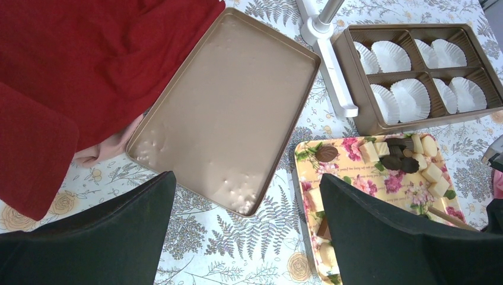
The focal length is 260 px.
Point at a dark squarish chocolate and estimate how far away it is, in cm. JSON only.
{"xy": [327, 152], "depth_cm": 41.5}
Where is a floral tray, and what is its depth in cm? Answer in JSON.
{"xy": [398, 187], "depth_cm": 43.8}
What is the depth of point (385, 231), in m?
0.078
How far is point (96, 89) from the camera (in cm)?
35.2
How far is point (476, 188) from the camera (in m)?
0.487
